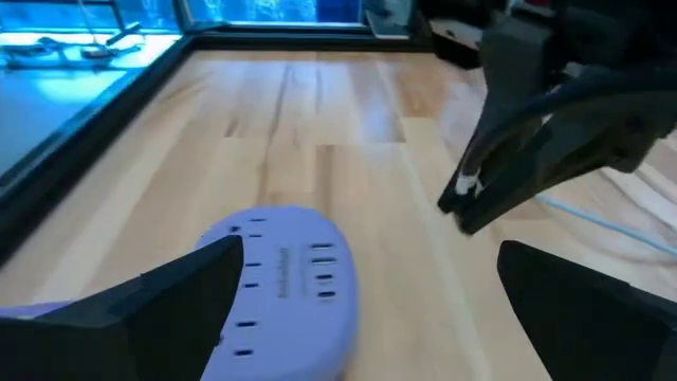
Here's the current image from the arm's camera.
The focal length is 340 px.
Operator: how far to the USB port near (x=321, y=260) from the fingertips
Robot: Estimated at 0.082 m.
Operator: From where the fingers are now, what move reaches the purple power hub near (x=290, y=328)? Give all three directions.
Robot: Head 0.034 m to the left, 0.056 m down and 0.029 m forward.
